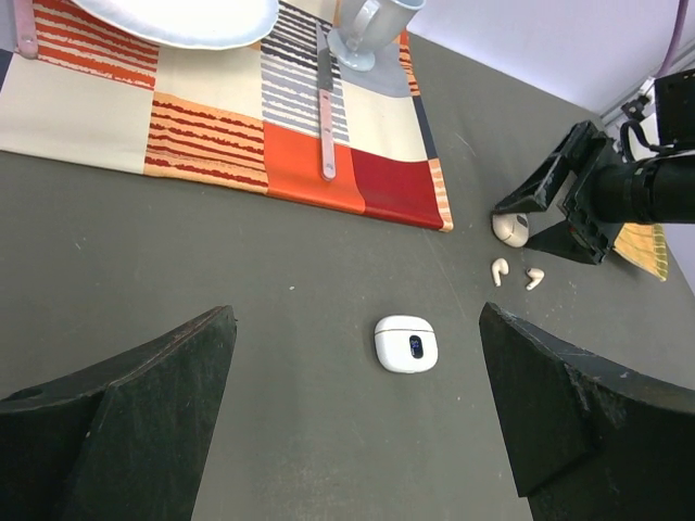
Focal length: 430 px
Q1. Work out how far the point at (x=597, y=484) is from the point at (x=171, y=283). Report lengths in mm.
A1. 269mm

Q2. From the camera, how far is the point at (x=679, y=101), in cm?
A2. 31.3cm

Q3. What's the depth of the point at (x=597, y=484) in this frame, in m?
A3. 0.076m

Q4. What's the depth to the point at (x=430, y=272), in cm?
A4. 40.9cm

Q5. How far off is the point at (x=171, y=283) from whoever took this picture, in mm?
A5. 285mm

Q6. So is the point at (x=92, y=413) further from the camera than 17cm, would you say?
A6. No

